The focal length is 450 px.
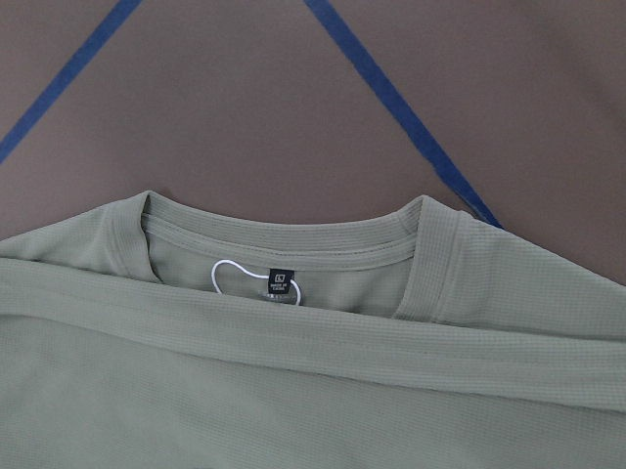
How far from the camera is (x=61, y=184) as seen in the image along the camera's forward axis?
0.289 meters

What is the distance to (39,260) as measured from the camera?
30.4 centimetres

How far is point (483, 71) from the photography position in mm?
223

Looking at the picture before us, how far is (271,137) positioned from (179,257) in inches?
3.70

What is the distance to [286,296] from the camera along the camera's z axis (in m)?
0.268

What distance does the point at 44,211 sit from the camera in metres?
0.295

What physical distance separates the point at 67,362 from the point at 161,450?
0.292 feet

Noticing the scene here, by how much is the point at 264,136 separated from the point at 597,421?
9.31 inches

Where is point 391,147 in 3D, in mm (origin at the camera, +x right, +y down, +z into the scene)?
(41, -46, 240)

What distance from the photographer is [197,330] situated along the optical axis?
11.12 inches

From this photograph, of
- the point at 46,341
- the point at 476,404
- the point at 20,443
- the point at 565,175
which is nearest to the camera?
the point at 565,175

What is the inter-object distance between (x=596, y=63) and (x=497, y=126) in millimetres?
51

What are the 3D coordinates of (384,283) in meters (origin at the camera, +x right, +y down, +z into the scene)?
(0.040, 0.028, 0.253)

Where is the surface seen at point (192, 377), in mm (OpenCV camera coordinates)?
(-78, 93, 290)

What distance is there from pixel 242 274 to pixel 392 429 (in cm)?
12.7

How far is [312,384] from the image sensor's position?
27.2cm

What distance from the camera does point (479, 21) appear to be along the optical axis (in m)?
0.220

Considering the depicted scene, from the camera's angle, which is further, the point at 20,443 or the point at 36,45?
the point at 20,443

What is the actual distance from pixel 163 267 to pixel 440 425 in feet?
0.624

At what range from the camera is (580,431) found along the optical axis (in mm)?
241

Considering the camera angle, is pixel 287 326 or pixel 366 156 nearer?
pixel 366 156

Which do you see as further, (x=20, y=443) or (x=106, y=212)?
(x=20, y=443)

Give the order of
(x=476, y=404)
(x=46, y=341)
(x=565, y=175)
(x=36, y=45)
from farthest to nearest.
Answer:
1. (x=46, y=341)
2. (x=36, y=45)
3. (x=476, y=404)
4. (x=565, y=175)
